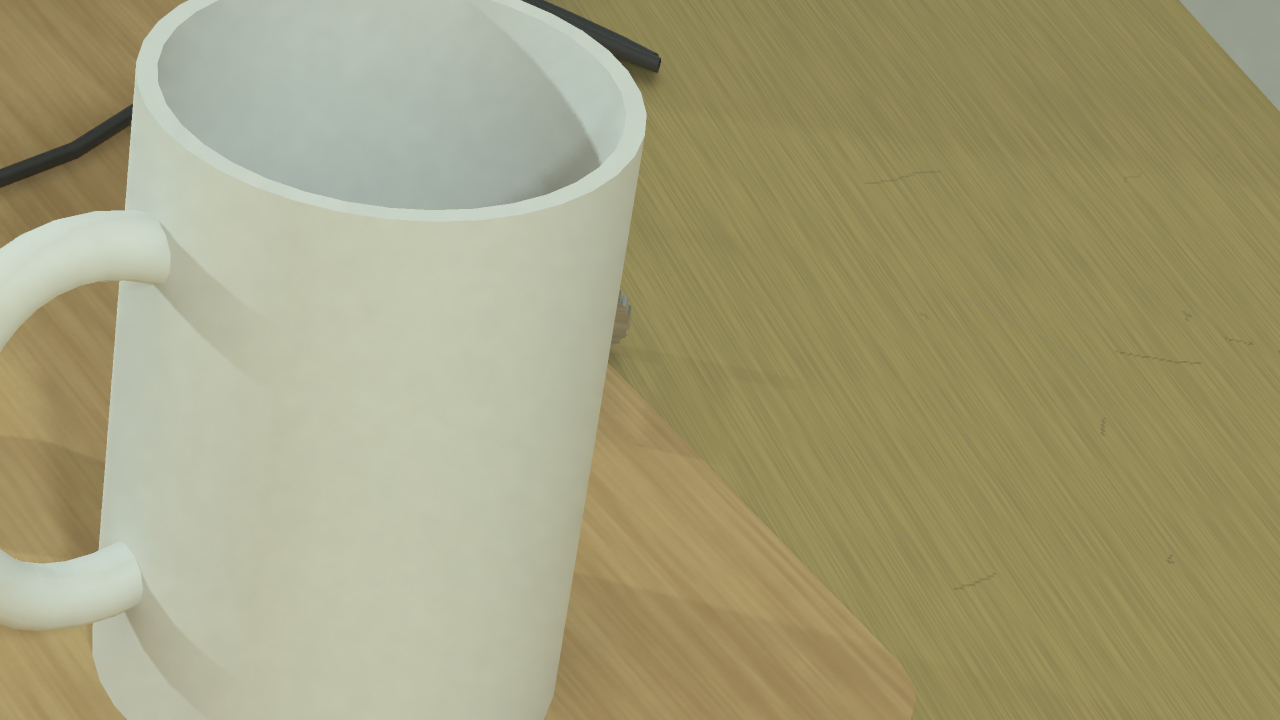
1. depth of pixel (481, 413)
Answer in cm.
52 cm
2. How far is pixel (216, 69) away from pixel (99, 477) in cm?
9 cm
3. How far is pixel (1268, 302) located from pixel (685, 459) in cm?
14 cm
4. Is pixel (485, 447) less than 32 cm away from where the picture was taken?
No
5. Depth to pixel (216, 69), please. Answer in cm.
55 cm
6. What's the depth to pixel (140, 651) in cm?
56 cm
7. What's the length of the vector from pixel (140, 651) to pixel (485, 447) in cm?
7 cm
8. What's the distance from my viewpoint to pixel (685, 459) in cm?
65 cm
